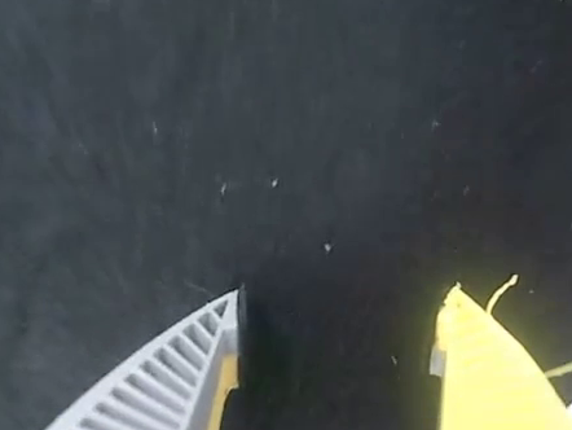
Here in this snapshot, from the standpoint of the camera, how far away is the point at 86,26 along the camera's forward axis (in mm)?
121

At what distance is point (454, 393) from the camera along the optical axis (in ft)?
0.308

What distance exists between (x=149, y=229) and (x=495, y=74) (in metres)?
0.081

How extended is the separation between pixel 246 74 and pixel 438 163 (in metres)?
0.045

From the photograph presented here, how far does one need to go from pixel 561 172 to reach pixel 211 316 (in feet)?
0.268

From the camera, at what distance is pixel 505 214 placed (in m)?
0.127

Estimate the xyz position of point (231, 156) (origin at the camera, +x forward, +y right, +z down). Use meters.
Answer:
(0.123, -0.011, -0.012)

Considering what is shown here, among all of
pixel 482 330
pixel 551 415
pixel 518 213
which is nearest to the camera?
pixel 551 415

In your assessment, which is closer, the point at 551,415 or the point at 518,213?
the point at 551,415

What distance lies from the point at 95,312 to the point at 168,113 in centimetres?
4.3

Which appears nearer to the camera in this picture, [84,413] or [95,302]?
[84,413]

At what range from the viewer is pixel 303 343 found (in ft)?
0.406

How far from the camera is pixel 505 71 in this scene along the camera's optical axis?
0.128m

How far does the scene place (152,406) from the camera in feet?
0.297

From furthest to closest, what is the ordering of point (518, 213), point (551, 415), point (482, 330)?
point (518, 213) → point (482, 330) → point (551, 415)

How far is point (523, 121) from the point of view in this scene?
0.128 m

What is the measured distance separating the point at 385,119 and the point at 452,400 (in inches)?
2.36

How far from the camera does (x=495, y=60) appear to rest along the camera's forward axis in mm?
128

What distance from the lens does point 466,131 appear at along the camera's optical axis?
12.7 cm

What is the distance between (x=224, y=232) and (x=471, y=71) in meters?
0.064

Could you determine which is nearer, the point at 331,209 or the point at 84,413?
the point at 84,413

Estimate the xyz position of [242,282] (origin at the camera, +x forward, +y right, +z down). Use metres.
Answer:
(0.123, -0.009, 0.014)

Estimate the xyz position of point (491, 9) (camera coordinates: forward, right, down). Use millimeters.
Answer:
(128, 45, -45)
